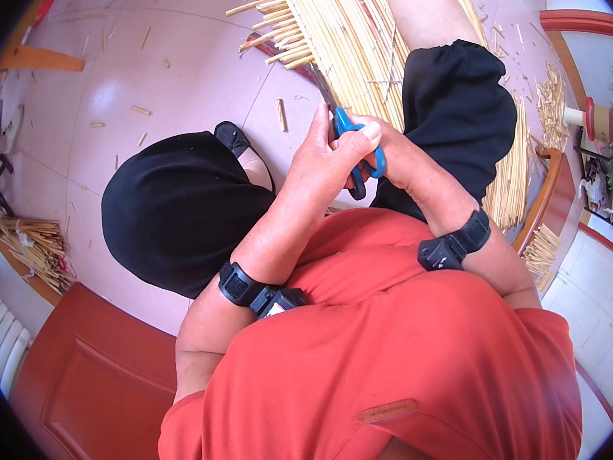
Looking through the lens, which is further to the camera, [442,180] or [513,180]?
[513,180]

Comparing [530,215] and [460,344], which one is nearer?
[460,344]

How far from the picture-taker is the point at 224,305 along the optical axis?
0.229 m

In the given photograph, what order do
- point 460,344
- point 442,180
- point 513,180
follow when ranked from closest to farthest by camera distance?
point 460,344, point 442,180, point 513,180

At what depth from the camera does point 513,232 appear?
2.865 feet

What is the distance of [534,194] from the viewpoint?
81.4 centimetres

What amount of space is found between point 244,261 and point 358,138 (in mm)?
155

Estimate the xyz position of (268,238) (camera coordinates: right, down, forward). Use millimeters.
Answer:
(-35, 8, 213)

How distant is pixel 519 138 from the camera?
1.995ft

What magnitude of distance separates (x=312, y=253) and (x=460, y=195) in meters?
0.184

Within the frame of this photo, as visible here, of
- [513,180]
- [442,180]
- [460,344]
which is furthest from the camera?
[513,180]

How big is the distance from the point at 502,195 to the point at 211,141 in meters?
1.013

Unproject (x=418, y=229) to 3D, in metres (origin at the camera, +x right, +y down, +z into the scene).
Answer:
(0.151, 0.000, 0.294)

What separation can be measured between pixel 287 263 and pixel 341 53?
0.882 feet

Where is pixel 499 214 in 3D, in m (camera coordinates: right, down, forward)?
(0.804, -0.056, 0.739)

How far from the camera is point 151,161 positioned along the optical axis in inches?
7.08

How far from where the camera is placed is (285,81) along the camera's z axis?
1.671ft

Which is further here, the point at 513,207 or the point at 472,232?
the point at 513,207

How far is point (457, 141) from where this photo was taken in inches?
9.45

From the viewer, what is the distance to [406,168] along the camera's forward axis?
0.671 feet

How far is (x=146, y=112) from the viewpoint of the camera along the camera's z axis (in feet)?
1.517

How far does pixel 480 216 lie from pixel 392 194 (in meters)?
0.150

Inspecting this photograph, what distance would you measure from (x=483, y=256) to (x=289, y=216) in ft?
0.707
